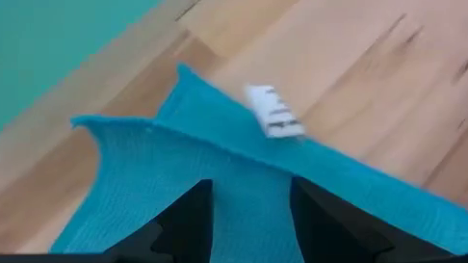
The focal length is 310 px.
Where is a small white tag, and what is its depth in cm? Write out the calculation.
Location: (281, 125)
Edge pixels: (259, 122), (284, 103)
Span in pixels = sqrt((284 - 259)^2 + (122 - 103)^2) = 31 px
Actual span ≈ 1.4 cm
Distance = focal length * actual span / span in pixels = 310 * 1.4 / 31 = 14.0 cm
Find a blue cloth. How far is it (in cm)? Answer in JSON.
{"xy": [202, 141], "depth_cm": 13.5}
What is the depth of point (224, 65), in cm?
15.2
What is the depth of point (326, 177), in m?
0.126
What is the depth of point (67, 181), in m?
0.138
